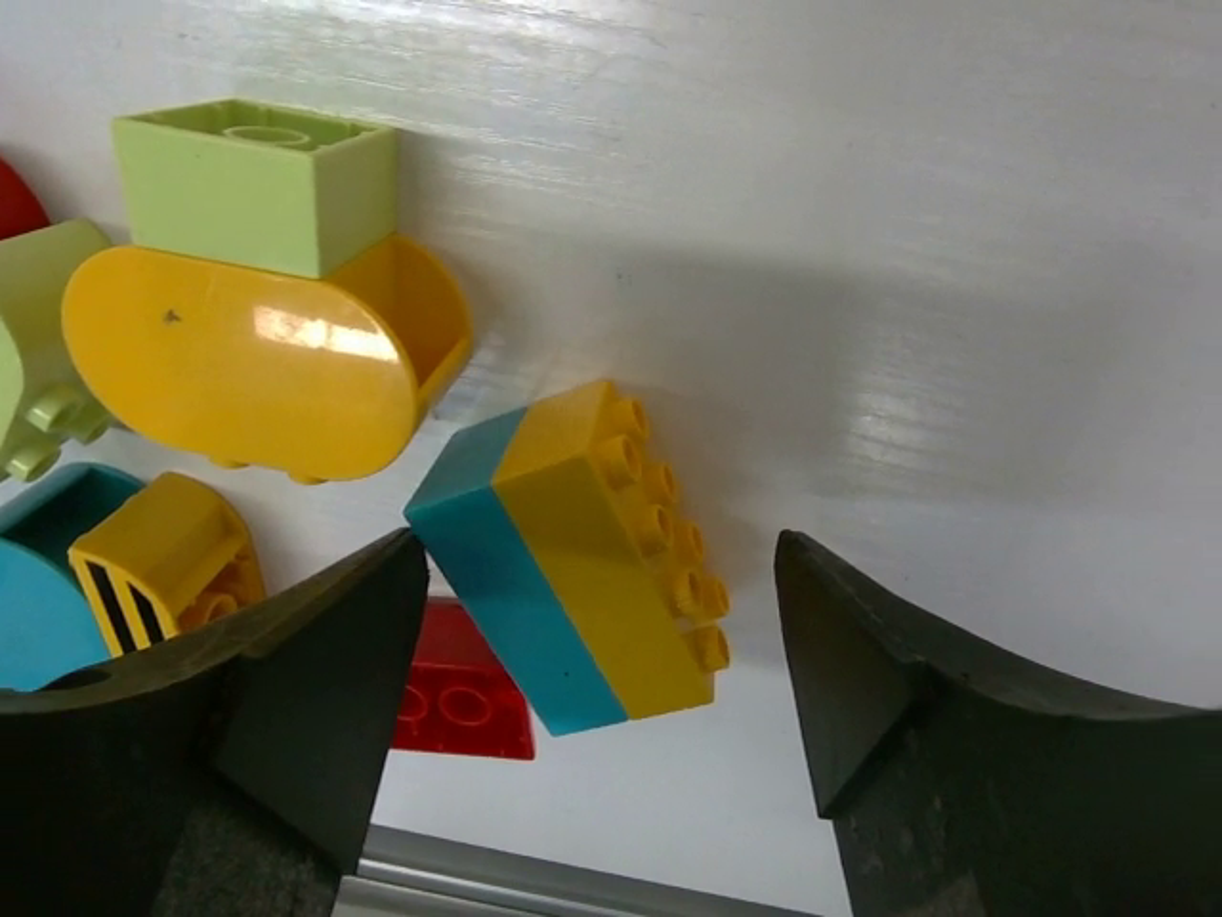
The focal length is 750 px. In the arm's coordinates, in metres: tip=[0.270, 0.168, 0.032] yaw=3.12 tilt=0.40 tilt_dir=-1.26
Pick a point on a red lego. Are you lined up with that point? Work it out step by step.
Red lego: pixel (464, 707)
Going straight down, the gripper lands at: (598, 549)
Offset right in the picture ≈ -0.033 m
Offset up in the picture ≈ -0.049 m
Picture right, in the arm's axes = (cos(yaw), sin(yaw)) = (cos(3.12), sin(3.12)) = (-1.000, 0.022)
Picture up, in the arm's axes = (-sin(yaw), cos(yaw)) = (-0.022, -1.000)
Move = offset right × picture right + offset up × picture up = -0.033 × (-1.000, 0.022) + (-0.049) × (-0.022, -1.000) = (0.034, 0.048) m
Goal = tip + move = (0.270, 0.168) + (0.034, 0.048) = (0.304, 0.216) m
Distance to move = √(0.034² + 0.048²) = 0.059 m
Lined up (within 0.02 m)? 0.059 ≥ 0.02, so no
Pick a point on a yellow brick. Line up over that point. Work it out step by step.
Yellow brick: pixel (592, 505)
Going straight down, the gripper lands at: (598, 549)
Offset right in the picture ≈ 0.002 m
Offset up in the picture ≈ 0.018 m
Picture right, in the arm's axes = (cos(yaw), sin(yaw)) = (cos(3.12), sin(3.12)) = (-1.000, 0.022)
Picture up, in the arm's axes = (-sin(yaw), cos(yaw)) = (-0.022, -1.000)
Move = offset right × picture right + offset up × picture up = 0.002 × (-1.000, 0.022) + 0.018 × (-0.022, -1.000) = (-0.002, -0.018) m
Goal = tip + move = (0.270, 0.168) + (-0.002, -0.018) = (0.268, 0.150) m
Distance to move = √((-0.002)² + (-0.018)²) = 0.018 m
Already lined up (within 0.02 m)? 0.018 < 0.02, so yes
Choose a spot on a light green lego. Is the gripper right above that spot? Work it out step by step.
Light green lego: pixel (277, 190)
Going straight down, the gripper lands at: (598, 549)
Offset right in the picture ≈ -0.045 m
Offset up in the picture ≈ 0.070 m
Picture right, in the arm's axes = (cos(yaw), sin(yaw)) = (cos(3.12), sin(3.12)) = (-1.000, 0.022)
Picture up, in the arm's axes = (-sin(yaw), cos(yaw)) = (-0.022, -1.000)
Move = offset right × picture right + offset up × picture up = -0.045 × (-1.000, 0.022) + 0.070 × (-0.022, -1.000) = (0.043, -0.071) m
Goal = tip + move = (0.270, 0.168) + (0.043, -0.071) = (0.313, 0.097) m
Distance to move = √(0.043² + (-0.071)²) = 0.083 m
Lined up (within 0.02 m)? 0.083 ≥ 0.02, so no
